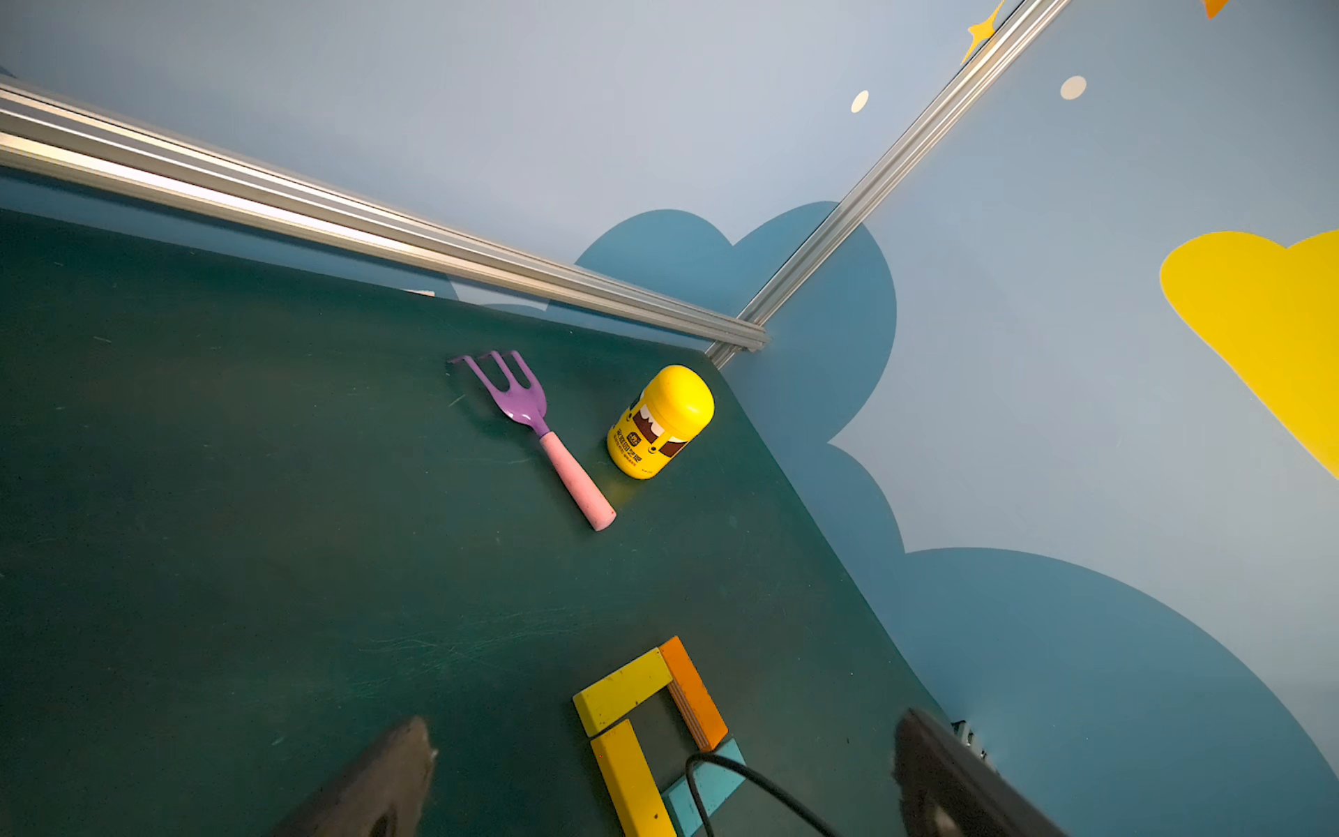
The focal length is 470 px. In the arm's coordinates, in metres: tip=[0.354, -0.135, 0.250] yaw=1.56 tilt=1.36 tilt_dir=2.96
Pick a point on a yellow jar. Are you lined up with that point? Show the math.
Yellow jar: pixel (658, 425)
Where the gripper would land if it went straight down: below the picture
Error right in the picture ≈ 0.118 m
Error up in the picture ≈ 0.317 m
Picture right, in the arm's axes = (cos(yaw), sin(yaw)) = (cos(1.56), sin(1.56)) = (0.011, 1.000)
Picture up, in the arm's axes = (-sin(yaw), cos(yaw)) = (-1.000, 0.011)
Move = error right * picture right + error up * picture up = 0.118 * (0.011, 1.000) + 0.317 * (-1.000, 0.011) = (-0.316, 0.121) m
Goal = tip + move = (0.354, -0.135) + (-0.316, 0.121) = (0.038, -0.014) m
Length of the move = sqrt((-0.316)^2 + 0.121^2) = 0.338 m
Lined up (within 0.02 m)? 0.338 >= 0.02, so no
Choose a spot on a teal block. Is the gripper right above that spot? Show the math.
Teal block: pixel (705, 788)
Where the gripper would land if it went straight down: below the picture
Error right in the picture ≈ 0.220 m
Error up in the picture ≈ 0.063 m
Picture right, in the arm's axes = (cos(yaw), sin(yaw)) = (cos(1.56), sin(1.56)) = (0.011, 1.000)
Picture up, in the arm's axes = (-sin(yaw), cos(yaw)) = (-1.000, 0.011)
Move = error right * picture right + error up * picture up = 0.220 * (0.011, 1.000) + 0.063 * (-1.000, 0.011) = (-0.061, 0.221) m
Goal = tip + move = (0.354, -0.135) + (-0.061, 0.221) = (0.293, 0.086) m
Length of the move = sqrt((-0.061)^2 + 0.221^2) = 0.229 m
Lined up (within 0.02 m)? 0.229 >= 0.02, so no
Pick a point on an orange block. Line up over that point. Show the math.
Orange block: pixel (694, 691)
Where the gripper would land if it went straight down: below the picture
Error right in the picture ≈ 0.209 m
Error up in the picture ≈ 0.125 m
Picture right, in the arm's axes = (cos(yaw), sin(yaw)) = (cos(1.56), sin(1.56)) = (0.011, 1.000)
Picture up, in the arm's axes = (-sin(yaw), cos(yaw)) = (-1.000, 0.011)
Move = error right * picture right + error up * picture up = 0.209 * (0.011, 1.000) + 0.125 * (-1.000, 0.011) = (-0.123, 0.210) m
Goal = tip + move = (0.354, -0.135) + (-0.123, 0.210) = (0.231, 0.075) m
Length of the move = sqrt((-0.123)^2 + 0.210^2) = 0.243 m
Lined up before the move (within 0.02 m)? 0.243 >= 0.02, so no
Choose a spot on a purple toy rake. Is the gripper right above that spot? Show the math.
Purple toy rake: pixel (524, 404)
Where the gripper would land if it went straight down: below the picture
Error right in the picture ≈ 0.001 m
Error up in the picture ≈ 0.313 m
Picture right, in the arm's axes = (cos(yaw), sin(yaw)) = (cos(1.56), sin(1.56)) = (0.011, 1.000)
Picture up, in the arm's axes = (-sin(yaw), cos(yaw)) = (-1.000, 0.011)
Move = error right * picture right + error up * picture up = 0.001 * (0.011, 1.000) + 0.313 * (-1.000, 0.011) = (-0.313, 0.004) m
Goal = tip + move = (0.354, -0.135) + (-0.313, 0.004) = (0.041, -0.131) m
Length of the move = sqrt((-0.313)^2 + 0.004^2) = 0.313 m
Lined up (within 0.02 m)? 0.313 >= 0.02, so no
